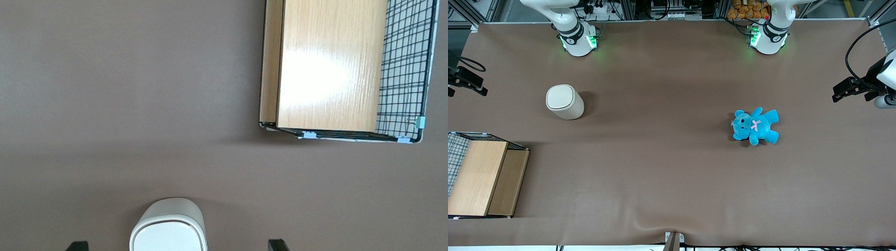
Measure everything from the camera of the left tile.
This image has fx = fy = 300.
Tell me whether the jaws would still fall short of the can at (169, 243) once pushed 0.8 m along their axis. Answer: no
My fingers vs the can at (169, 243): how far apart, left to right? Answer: I'd say 0.046 m left.
